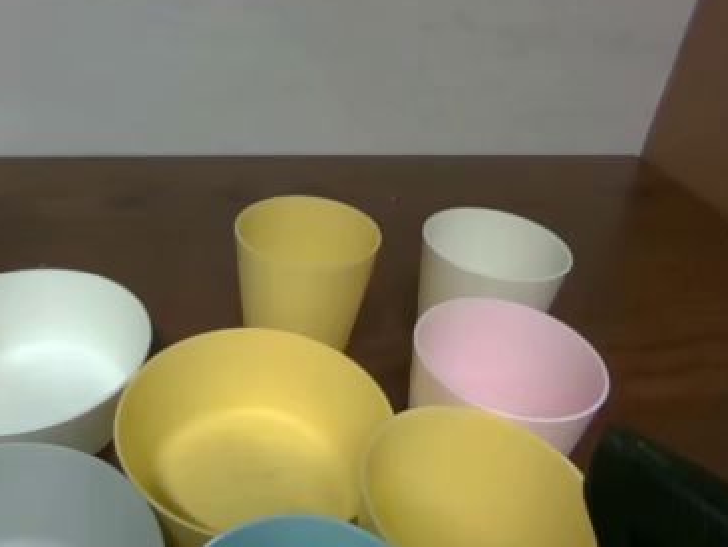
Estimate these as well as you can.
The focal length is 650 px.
In a per-half count of items, which half's total, left or right, does the yellow bowl at (249, 416) add to?
Answer: Left
Relative to the pink cup, is steering to the right a move toward or away from it?
Answer: Toward
